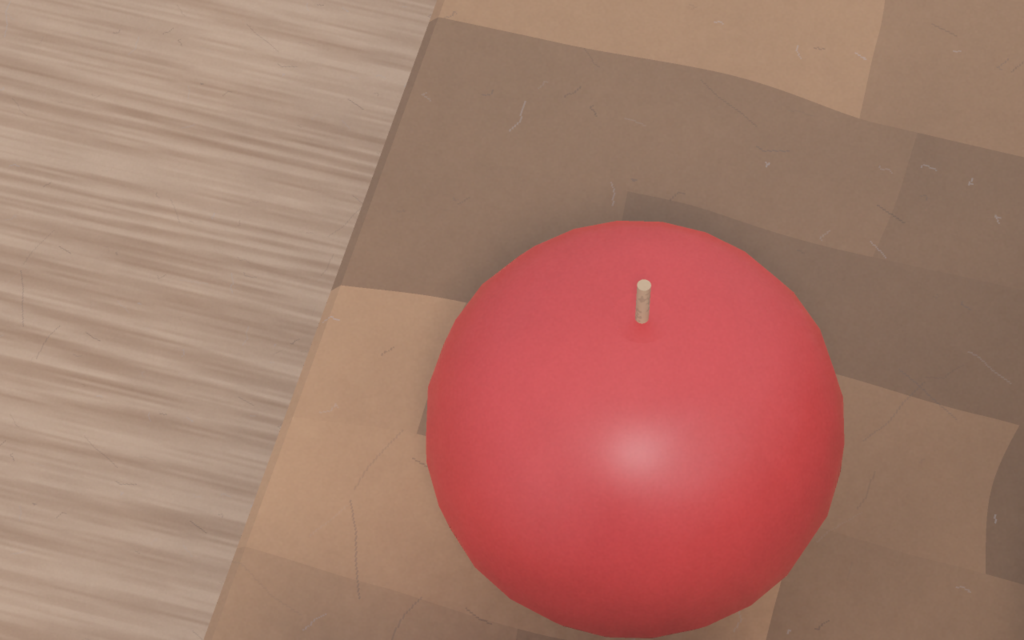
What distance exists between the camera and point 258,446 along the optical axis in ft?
5.735

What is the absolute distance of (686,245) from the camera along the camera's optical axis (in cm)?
85.3

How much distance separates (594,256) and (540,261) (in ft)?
0.036

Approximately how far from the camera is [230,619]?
884 mm

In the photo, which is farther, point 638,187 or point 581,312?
point 638,187

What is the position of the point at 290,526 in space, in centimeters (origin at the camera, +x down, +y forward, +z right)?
(4.0, 89.6, -4.3)

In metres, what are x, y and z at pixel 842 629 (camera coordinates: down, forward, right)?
(0.059, 0.885, 0.063)

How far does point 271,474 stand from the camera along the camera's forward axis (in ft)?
2.963

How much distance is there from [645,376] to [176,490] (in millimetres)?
919

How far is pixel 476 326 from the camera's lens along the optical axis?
0.851 m

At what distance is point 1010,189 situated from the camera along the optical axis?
3.106 feet

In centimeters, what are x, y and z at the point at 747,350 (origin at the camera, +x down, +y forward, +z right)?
(0.5, 83.8, 4.3)

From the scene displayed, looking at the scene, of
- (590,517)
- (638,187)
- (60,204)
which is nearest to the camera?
(590,517)

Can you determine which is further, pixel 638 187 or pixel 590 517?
pixel 638 187

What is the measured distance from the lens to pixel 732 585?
0.846 metres

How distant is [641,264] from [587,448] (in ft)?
0.127

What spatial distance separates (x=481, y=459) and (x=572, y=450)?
0.77 inches

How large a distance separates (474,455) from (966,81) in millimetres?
175

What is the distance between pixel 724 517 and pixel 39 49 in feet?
3.474

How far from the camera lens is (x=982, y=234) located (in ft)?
3.083

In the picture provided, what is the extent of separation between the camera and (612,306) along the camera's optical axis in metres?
0.839

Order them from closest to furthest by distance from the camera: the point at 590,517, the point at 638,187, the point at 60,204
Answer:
the point at 590,517, the point at 638,187, the point at 60,204
